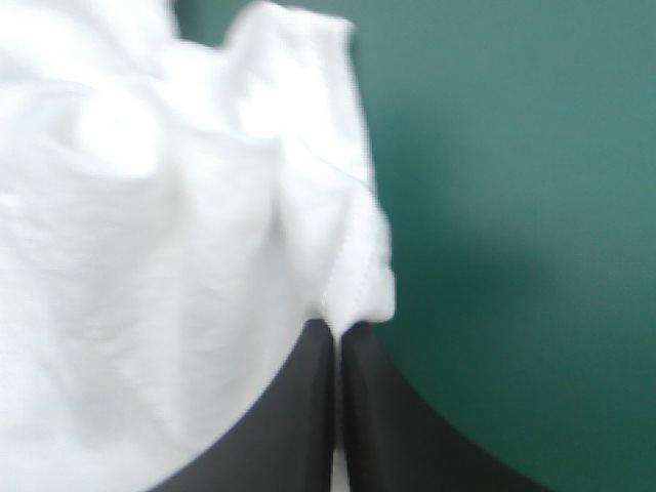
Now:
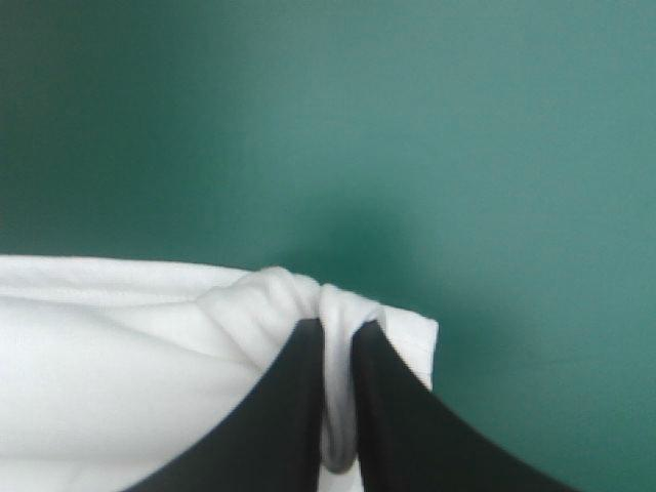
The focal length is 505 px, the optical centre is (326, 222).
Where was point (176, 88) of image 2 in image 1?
out of view
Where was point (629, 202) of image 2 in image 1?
out of view
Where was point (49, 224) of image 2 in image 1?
out of view
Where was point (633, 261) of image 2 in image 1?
out of view
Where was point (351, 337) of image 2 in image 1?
moved
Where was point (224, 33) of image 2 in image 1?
out of view
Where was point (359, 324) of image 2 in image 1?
moved
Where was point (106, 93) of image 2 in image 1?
out of view
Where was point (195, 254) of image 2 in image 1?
out of view
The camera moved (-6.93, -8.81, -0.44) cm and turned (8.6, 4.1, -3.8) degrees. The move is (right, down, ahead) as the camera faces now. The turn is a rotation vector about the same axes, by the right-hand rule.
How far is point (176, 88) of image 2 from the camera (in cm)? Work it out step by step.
Same point in image 1: out of view, so can't triangulate
Depth by eye ≈ 17.4 cm
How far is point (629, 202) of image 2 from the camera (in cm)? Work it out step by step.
Same point in image 1: out of view, so can't triangulate
Depth by eye ≈ 16.3 cm
